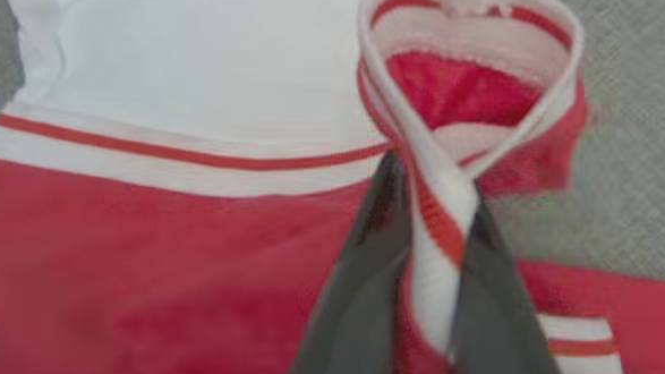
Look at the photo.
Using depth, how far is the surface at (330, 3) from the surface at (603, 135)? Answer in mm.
roughly 93 millimeters
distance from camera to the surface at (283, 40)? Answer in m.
roughly 0.171 meters
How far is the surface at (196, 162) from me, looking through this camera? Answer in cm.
roughly 16.7 centimeters
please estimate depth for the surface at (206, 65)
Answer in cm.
roughly 17.2 centimeters
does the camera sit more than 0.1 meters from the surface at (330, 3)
yep
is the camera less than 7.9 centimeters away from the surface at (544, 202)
nope
